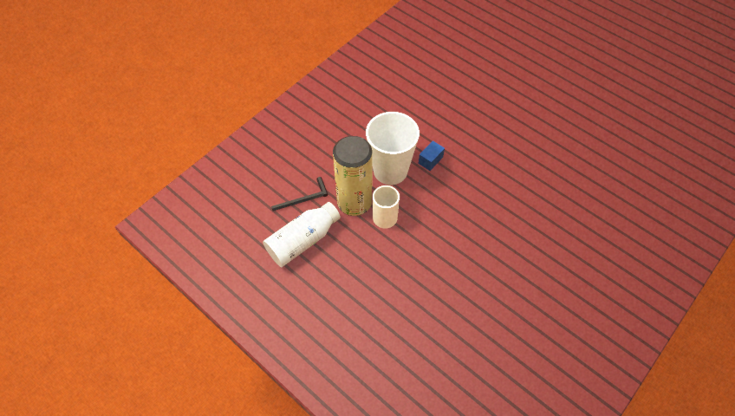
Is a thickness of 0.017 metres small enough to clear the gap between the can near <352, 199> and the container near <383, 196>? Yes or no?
No
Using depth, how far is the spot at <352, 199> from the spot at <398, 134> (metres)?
0.133 metres
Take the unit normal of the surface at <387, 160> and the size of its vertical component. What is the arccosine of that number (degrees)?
83 degrees
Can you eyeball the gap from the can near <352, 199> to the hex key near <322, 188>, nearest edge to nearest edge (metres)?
0.016 metres
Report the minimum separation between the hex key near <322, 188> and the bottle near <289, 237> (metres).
0.030 metres
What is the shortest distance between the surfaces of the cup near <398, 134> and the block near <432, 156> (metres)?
0.017 metres
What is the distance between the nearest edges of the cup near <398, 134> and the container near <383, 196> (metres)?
0.033 metres
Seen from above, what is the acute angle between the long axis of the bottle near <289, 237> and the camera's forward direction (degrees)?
50 degrees
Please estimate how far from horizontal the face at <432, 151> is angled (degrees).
1 degree
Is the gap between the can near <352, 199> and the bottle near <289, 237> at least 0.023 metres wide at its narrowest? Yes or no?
No
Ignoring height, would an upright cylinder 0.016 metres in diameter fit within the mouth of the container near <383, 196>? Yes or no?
Yes
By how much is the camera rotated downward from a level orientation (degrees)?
59 degrees
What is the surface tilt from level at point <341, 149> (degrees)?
1 degree
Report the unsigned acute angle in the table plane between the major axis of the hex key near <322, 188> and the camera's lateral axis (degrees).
20 degrees
